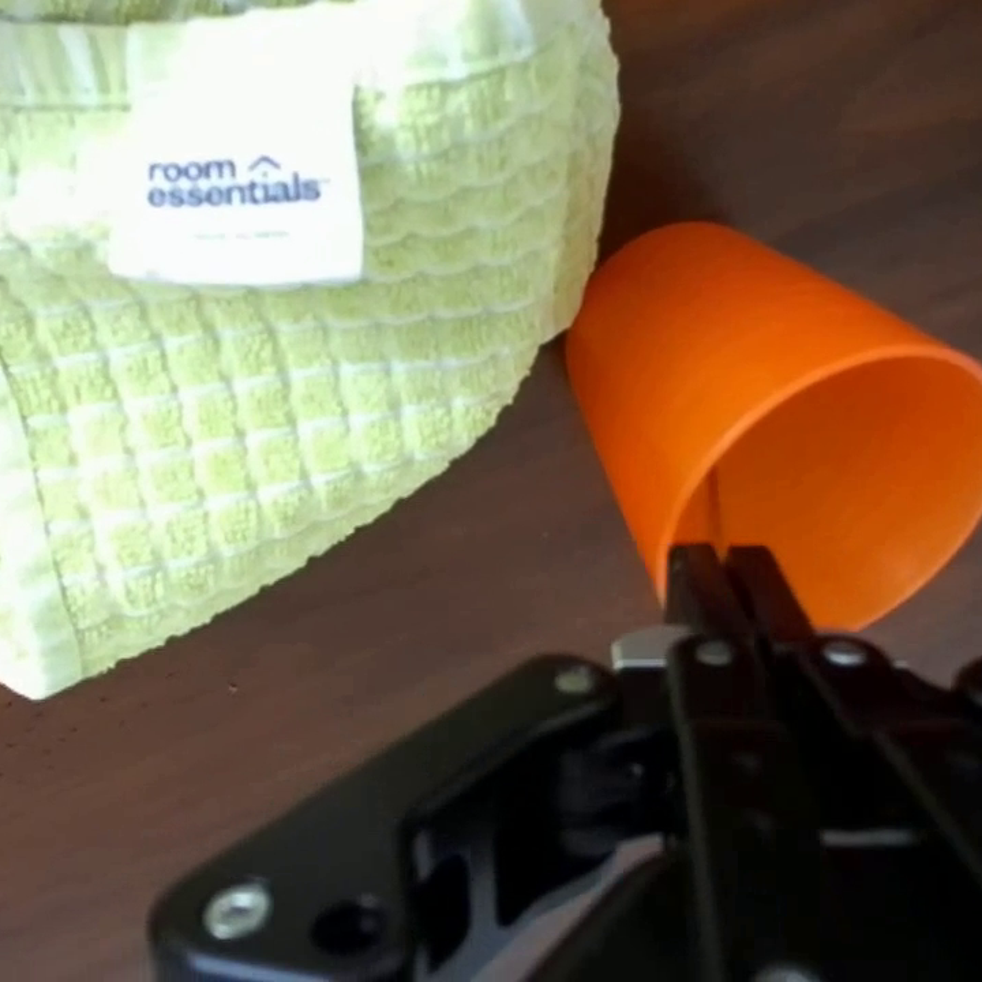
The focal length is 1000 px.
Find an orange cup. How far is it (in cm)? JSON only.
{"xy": [700, 356], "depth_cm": 18.6}
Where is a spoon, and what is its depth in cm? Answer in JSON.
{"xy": [712, 509], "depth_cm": 23.2}
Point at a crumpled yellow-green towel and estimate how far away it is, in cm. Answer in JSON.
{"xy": [277, 396], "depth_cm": 17.8}
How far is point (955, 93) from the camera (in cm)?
24.2
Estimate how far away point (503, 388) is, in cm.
18.7
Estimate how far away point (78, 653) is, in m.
0.18
